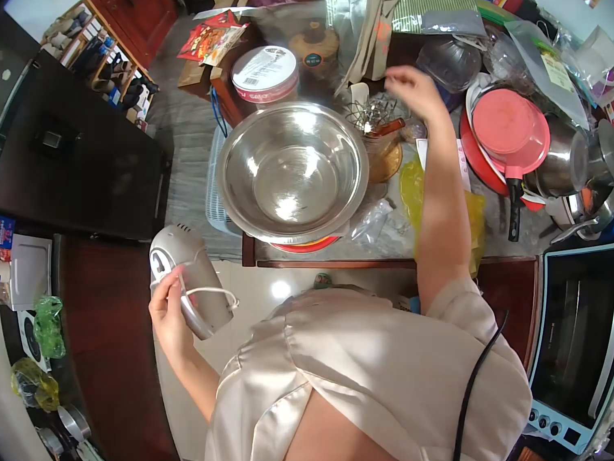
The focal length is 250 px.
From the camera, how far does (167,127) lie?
4.978ft

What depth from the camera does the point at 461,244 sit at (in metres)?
0.311

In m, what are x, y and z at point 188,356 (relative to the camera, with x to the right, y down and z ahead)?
(-0.179, 0.186, 0.309)

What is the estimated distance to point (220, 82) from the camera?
32.4 centimetres

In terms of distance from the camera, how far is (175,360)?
0.963 ft

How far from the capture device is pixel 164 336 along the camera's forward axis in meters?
0.293

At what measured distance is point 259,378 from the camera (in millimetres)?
227

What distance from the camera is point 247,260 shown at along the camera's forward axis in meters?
0.613

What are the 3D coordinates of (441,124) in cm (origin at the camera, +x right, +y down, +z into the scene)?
(19.6, -15.7, 30.7)

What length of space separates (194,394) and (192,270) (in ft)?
0.671

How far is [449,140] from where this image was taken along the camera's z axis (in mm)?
308

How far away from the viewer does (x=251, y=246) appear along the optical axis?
2.008 ft

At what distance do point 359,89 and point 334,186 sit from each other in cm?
21.5

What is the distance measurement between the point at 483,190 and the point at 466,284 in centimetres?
51.6

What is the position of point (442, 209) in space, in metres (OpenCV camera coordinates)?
(0.194, -0.030, 0.320)

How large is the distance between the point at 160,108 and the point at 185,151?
53.7 centimetres

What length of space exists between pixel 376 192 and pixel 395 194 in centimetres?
6.4
